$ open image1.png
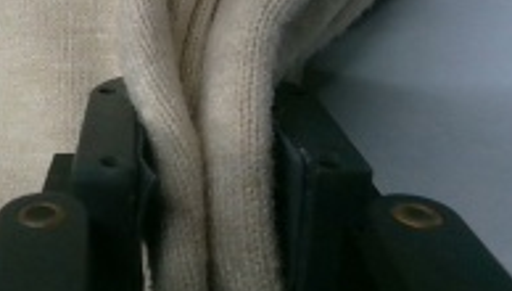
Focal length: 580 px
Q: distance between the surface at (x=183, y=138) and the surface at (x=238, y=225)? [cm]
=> 1.3
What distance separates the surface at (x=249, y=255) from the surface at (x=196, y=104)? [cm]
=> 2.2
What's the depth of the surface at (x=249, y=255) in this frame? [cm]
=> 7.7
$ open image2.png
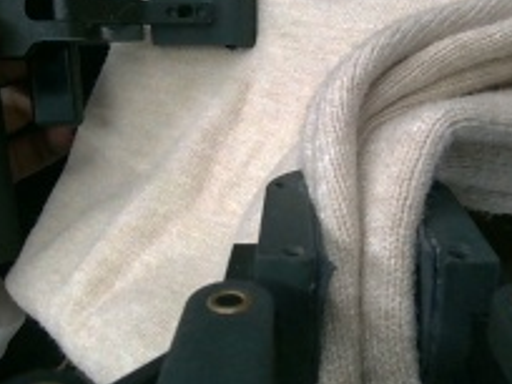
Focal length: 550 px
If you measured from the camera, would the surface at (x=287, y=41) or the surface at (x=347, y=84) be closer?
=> surface at (x=347, y=84)
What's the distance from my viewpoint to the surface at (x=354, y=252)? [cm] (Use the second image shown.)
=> 9.2
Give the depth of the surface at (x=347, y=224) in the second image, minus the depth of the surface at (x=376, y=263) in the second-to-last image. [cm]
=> 2.7
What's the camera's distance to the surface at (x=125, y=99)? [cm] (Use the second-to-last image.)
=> 8.2
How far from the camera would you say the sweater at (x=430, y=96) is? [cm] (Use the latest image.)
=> 10.8
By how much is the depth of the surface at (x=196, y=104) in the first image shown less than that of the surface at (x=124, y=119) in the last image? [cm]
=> 14.8
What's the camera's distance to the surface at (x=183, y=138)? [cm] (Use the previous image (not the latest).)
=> 7.7
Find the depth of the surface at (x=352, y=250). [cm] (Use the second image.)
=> 9.2
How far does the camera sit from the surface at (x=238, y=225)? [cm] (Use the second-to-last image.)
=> 7.6
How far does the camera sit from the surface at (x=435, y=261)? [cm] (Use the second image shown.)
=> 8.3
